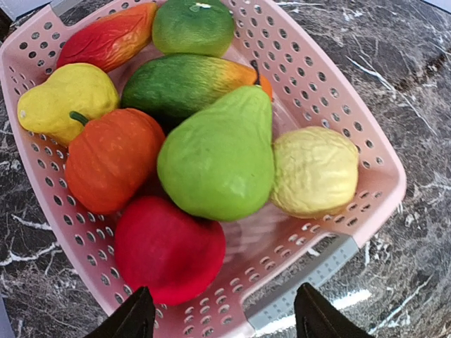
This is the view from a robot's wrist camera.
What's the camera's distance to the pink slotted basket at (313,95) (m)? 0.173 meters
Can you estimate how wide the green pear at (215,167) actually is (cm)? 6.7 centimeters
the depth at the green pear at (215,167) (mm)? 127 millimeters
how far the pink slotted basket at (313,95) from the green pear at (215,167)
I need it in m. 0.106 meters
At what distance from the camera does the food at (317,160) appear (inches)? 5.7 inches
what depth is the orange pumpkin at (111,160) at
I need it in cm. 12.9 centimeters
